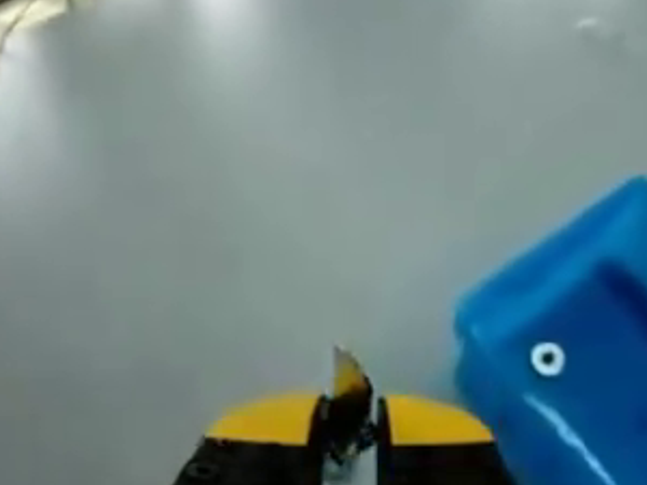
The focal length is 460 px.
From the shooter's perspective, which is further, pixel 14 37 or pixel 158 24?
pixel 14 37

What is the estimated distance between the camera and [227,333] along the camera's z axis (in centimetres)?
20.8

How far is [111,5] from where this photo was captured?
491 millimetres

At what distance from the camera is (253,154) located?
0.280 metres

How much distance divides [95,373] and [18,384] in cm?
5.0

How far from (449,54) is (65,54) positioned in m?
0.402

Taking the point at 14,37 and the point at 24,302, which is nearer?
the point at 24,302

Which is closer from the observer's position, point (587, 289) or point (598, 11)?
point (587, 289)

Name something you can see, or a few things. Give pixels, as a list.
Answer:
- dark tweezers [348, 378]

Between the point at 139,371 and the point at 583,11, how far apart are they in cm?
50.1

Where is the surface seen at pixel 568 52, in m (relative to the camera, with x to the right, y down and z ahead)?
(0.214, -0.159, 0.330)

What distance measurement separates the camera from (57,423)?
180 mm

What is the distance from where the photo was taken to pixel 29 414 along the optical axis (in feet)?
0.596

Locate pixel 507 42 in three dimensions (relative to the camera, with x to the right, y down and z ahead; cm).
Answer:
(16.0, -17.0, 34.3)

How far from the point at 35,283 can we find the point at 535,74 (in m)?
0.379

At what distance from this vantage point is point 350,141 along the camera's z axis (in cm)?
28.0

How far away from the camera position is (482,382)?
5.99 inches

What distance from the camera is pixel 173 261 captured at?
9.22 inches
